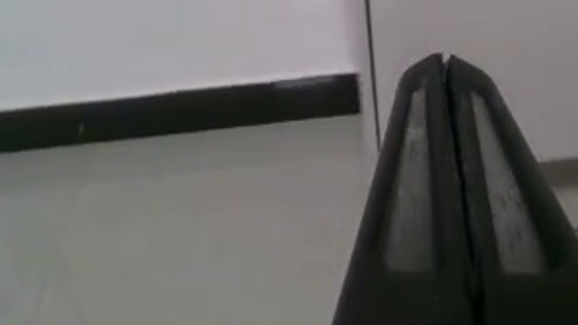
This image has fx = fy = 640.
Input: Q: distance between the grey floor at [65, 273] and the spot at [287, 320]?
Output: Approximately 25.5 centimetres.
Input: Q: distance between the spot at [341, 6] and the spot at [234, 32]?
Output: Approximately 12.9 centimetres.
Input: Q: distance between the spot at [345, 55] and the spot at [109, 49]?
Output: Approximately 27.5 centimetres.
